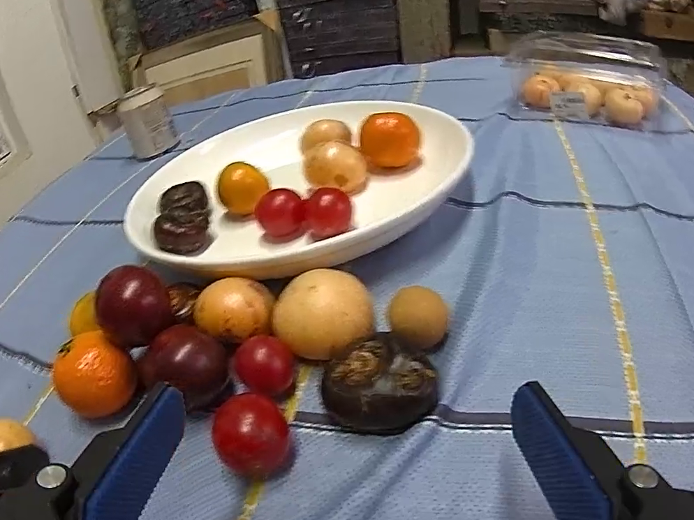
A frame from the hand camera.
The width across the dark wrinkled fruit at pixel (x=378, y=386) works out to 0.04 meters.
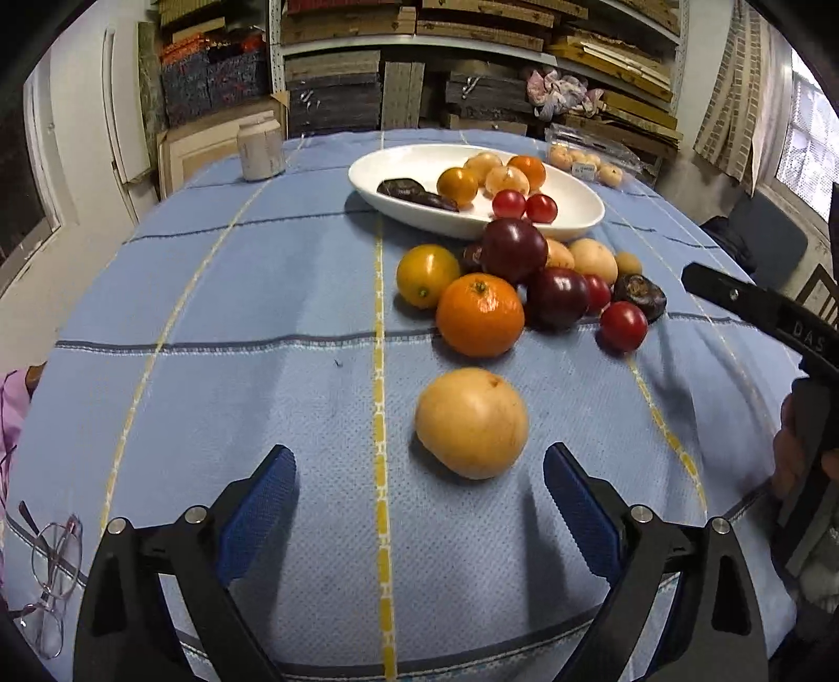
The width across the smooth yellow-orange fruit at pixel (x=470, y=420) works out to 0.04 meters.
